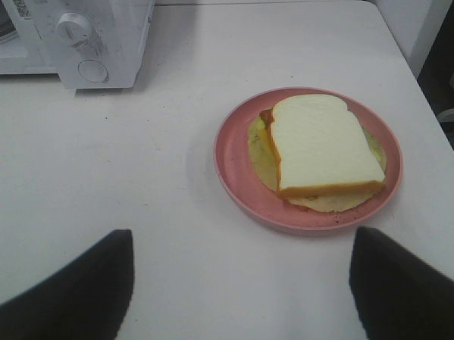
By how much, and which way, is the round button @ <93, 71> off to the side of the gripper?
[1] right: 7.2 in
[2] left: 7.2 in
2
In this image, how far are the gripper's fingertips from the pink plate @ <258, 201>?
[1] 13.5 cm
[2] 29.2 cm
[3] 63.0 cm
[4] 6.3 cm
2
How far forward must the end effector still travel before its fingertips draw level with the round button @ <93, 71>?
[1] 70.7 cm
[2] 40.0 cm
2
